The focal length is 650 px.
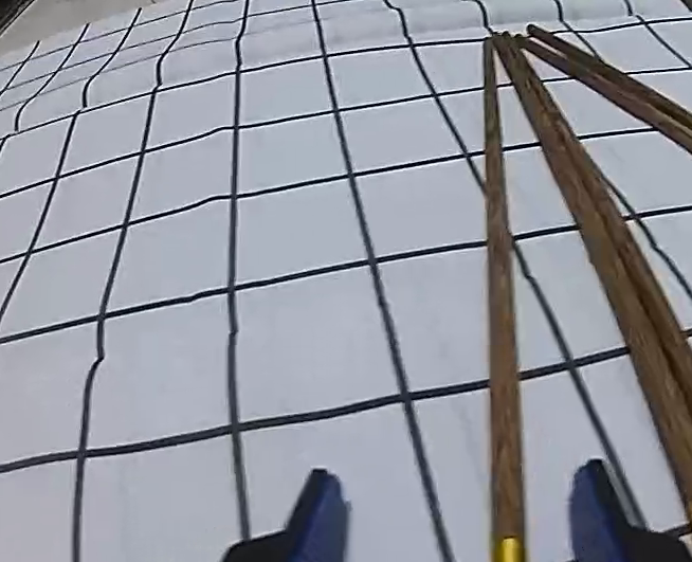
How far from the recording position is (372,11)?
0.314 meters

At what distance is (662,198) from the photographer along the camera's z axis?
0.605ft

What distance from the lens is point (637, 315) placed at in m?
0.147

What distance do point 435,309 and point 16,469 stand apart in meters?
0.115

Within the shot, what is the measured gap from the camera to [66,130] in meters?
0.274

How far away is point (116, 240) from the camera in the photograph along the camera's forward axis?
0.681 ft

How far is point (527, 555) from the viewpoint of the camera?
4.46 inches

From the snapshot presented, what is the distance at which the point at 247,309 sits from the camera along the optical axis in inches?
6.79

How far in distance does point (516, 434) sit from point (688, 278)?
0.069 m

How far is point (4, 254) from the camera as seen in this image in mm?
218

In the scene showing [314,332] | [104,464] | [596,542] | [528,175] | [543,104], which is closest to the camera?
[596,542]

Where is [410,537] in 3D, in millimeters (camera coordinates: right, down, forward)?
(12, 50, 120)

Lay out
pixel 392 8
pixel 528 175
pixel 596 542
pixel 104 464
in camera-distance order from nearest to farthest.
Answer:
1. pixel 596 542
2. pixel 104 464
3. pixel 528 175
4. pixel 392 8

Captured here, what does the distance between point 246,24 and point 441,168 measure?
190 mm

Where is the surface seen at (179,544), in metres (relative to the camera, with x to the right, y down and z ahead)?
(-0.036, 0.054, 0.125)

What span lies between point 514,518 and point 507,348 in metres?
0.044

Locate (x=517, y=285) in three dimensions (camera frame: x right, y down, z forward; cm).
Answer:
(4.4, 0.1, 16.5)

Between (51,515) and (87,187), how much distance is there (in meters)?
0.140

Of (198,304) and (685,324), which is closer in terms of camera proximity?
(685,324)

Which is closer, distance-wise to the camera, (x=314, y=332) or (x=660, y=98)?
(x=314, y=332)

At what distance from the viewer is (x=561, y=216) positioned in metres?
0.183

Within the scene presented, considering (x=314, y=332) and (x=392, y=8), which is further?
(x=392, y=8)
